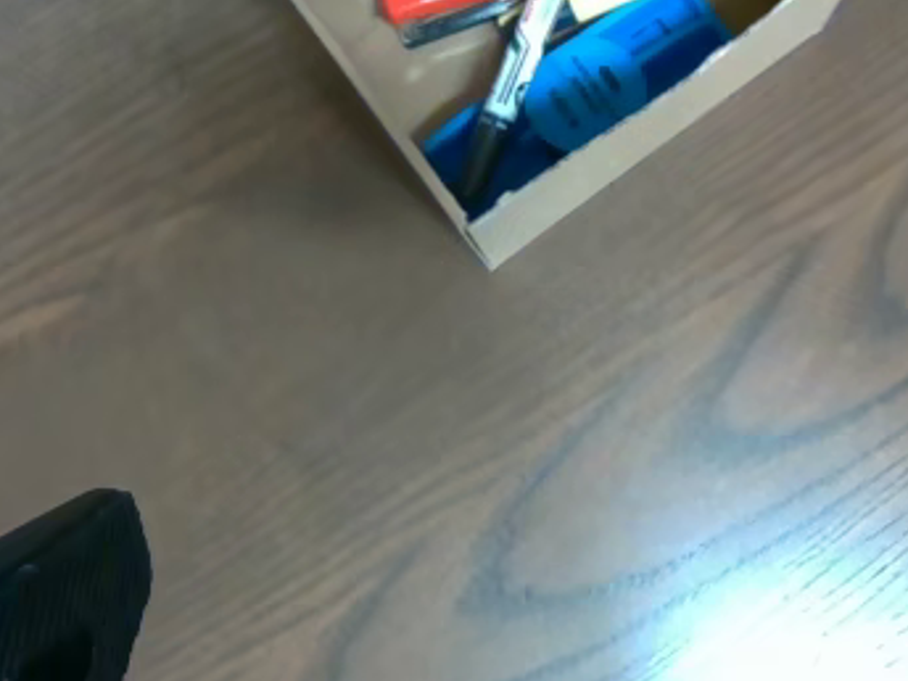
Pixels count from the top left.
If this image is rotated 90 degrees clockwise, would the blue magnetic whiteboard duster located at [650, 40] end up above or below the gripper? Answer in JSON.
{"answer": "below"}
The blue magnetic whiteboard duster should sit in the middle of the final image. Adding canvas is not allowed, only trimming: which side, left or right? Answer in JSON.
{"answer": "left"}
